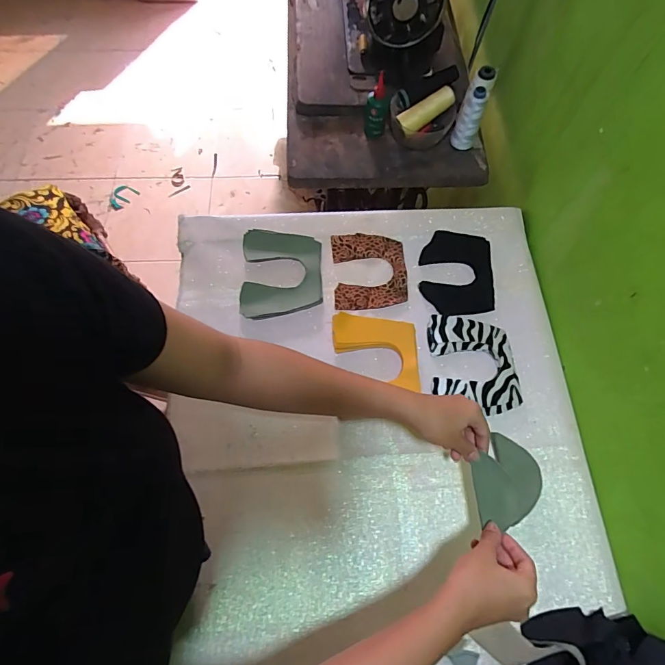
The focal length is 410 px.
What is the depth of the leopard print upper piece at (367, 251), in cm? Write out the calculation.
Opposite edges: (363, 233), (363, 310)
True size ≈ 12.9 cm
Apparent size = 310 - 233 = 77 px
Distance = focal length * true size / apparent size = 410 * 12.9 / 77 = 68.7 cm
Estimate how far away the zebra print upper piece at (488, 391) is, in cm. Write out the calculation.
Opposite edges: (487, 323), (487, 416)
True size ≈ 14.2 cm
Apparent size = 416 - 323 = 93 px
Distance = focal length * true size / apparent size = 410 * 14.2 / 93 = 62.6 cm
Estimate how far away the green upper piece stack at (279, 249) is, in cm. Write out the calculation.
Opposite edges: (262, 229), (262, 319)
True size ≈ 14.7 cm
Apparent size = 319 - 229 = 90 px
Distance = focal length * true size / apparent size = 410 * 14.7 / 90 = 67.0 cm
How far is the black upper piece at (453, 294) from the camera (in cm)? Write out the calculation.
Opposite edges: (456, 232), (456, 315)
True size ≈ 13.9 cm
Apparent size = 315 - 232 = 83 px
Distance = focal length * true size / apparent size = 410 * 13.9 / 83 = 68.7 cm
